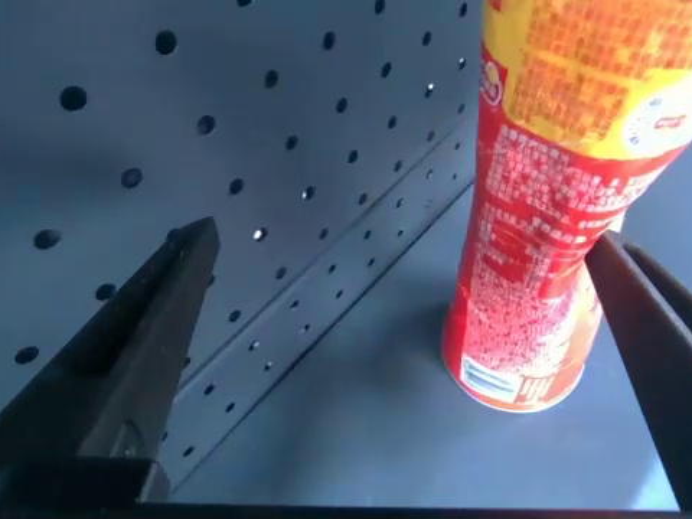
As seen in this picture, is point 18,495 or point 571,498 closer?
point 18,495

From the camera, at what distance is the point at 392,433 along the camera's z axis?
0.210 meters

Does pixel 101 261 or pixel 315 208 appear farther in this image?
pixel 315 208

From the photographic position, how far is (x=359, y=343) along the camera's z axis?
0.241 m

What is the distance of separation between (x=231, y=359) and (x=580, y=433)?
0.510 ft

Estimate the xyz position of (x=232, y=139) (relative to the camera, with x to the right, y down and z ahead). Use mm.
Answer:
(-34, -36, 142)

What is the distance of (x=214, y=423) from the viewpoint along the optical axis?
0.686 ft

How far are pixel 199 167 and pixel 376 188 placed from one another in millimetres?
97

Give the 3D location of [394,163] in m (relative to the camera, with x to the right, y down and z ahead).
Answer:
(0.023, -0.044, 0.217)

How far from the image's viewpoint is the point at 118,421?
7.7 cm

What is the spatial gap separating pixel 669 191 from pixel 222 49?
279 millimetres

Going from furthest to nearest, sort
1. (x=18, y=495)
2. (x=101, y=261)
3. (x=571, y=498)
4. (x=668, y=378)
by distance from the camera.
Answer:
(x=571, y=498), (x=101, y=261), (x=668, y=378), (x=18, y=495)

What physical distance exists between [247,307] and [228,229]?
1.63 inches

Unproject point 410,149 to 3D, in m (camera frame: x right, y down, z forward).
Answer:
(0.031, -0.052, 0.222)

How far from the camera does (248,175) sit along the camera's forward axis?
0.154 metres

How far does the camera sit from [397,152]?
0.703ft

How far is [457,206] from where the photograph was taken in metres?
0.290

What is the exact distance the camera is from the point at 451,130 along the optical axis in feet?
0.798

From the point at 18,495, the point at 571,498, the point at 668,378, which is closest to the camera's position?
the point at 18,495

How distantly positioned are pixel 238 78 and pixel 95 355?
3.36 inches

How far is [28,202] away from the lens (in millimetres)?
108

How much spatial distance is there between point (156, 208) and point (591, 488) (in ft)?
0.649
